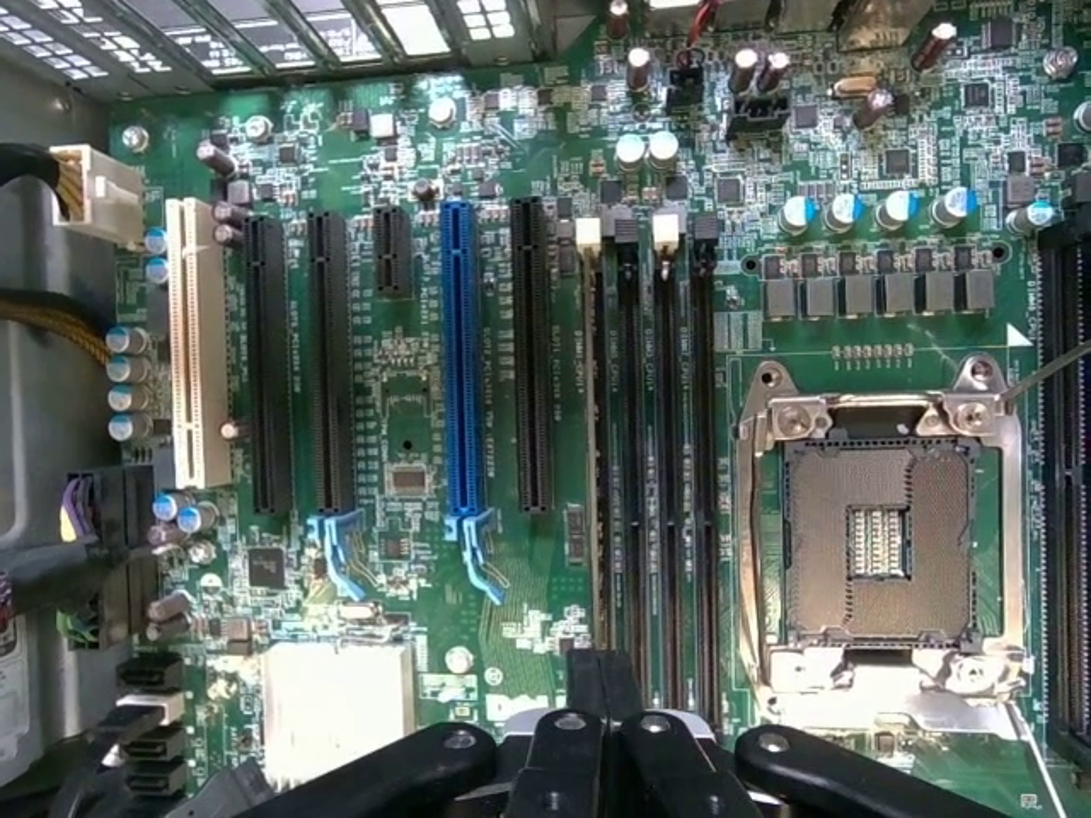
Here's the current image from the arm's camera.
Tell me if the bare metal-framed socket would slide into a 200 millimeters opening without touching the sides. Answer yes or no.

yes

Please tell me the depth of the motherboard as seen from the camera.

~204 millimeters

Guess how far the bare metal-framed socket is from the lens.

~187 millimeters

